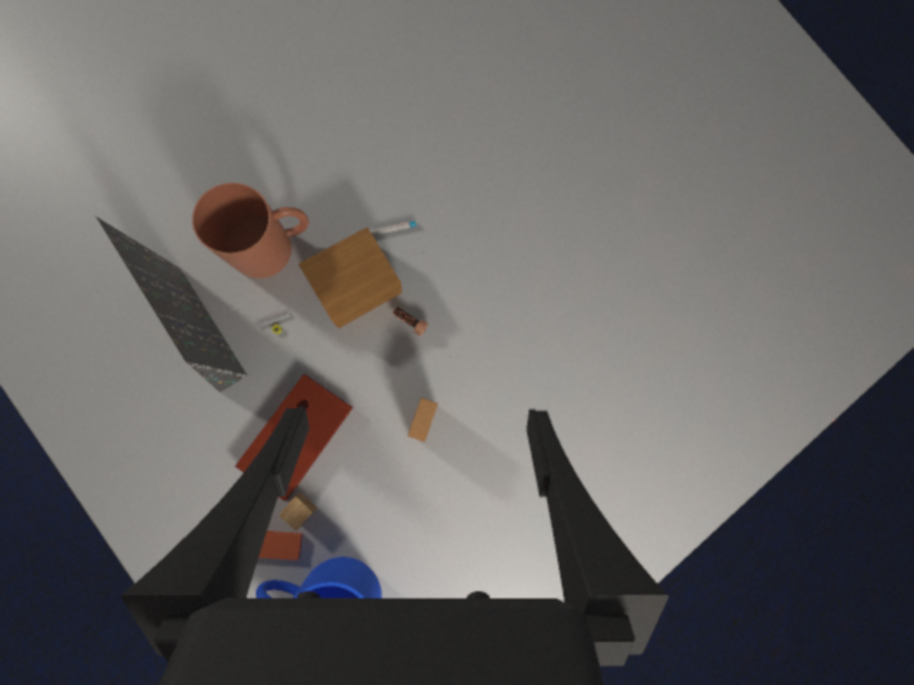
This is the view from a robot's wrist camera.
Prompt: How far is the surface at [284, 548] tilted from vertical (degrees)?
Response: 90

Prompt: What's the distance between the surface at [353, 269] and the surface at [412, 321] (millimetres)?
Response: 90

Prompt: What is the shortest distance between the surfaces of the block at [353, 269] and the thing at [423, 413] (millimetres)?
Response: 122

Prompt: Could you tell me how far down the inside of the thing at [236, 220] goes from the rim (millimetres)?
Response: 82

